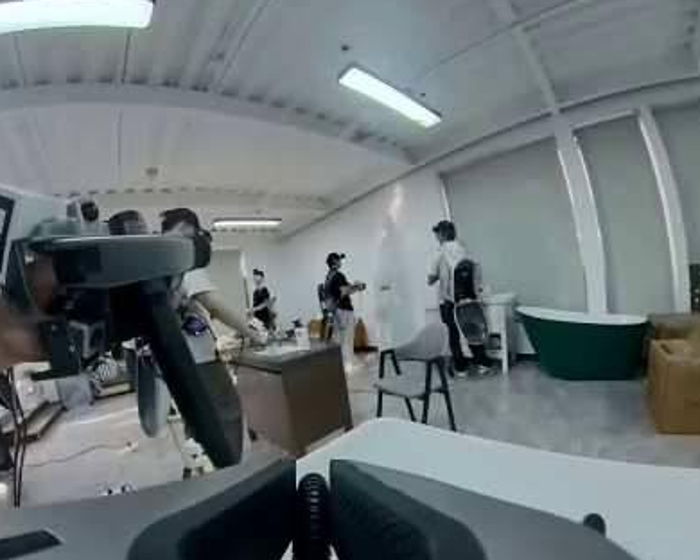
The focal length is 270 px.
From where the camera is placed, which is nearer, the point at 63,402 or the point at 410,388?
the point at 410,388

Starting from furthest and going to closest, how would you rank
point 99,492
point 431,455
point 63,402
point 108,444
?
1. point 63,402
2. point 108,444
3. point 99,492
4. point 431,455

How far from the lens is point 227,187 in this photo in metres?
3.669

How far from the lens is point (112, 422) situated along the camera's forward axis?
7.236 feet

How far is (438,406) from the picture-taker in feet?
7.121

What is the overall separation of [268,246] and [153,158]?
3777mm

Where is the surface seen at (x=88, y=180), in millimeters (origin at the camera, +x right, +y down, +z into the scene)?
(-2927, -1302, 2279)

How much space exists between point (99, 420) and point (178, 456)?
6.295 ft

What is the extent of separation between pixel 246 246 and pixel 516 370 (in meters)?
4.765

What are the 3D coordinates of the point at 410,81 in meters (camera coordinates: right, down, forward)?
(0.586, -1.839, 2.309)

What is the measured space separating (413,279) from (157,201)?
3.753 m

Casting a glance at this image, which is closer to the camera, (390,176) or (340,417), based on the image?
(340,417)

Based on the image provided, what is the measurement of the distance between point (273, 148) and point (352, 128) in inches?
38.47

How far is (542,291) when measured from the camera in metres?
2.928

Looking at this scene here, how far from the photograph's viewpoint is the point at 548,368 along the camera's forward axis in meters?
2.334

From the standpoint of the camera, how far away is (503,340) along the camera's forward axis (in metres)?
2.715

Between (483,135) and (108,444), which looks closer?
(108,444)

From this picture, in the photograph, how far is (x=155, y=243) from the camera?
0.142m

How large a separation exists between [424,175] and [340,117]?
1.602 metres

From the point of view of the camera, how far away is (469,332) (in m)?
2.713

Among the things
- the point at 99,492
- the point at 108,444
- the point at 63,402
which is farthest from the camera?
the point at 63,402

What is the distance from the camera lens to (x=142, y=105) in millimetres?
1518

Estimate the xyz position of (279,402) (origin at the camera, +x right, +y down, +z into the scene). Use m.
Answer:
(-0.412, 0.723, 1.454)
